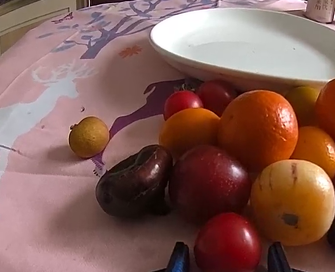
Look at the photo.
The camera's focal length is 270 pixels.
Prompt: In three-dimensional space, how far apart are the point at (89, 152) and the red tomato at pixel (227, 247)? (in centimeters) No need to be exact. Return JSON.
Response: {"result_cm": 12}

Prompt: Find the distance between the red tomato at pixel (227, 247) and the camera. (in centimeters) No need to be exact. Return JSON.
Response: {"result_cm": 10}

Prompt: Say the depth of the point at (193, 195). (in centimeters) No need to be exact. Return JSON.
Response: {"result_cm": 12}

Prompt: How far does the camera sit from the point at (285, 201)? (in centimeters) No need to be exact. Return JSON.
Response: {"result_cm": 10}

Prompt: How do the point at (244, 139) and the point at (114, 32) compare, which is closer to the camera? Return JSON.
Response: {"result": "point at (244, 139)"}

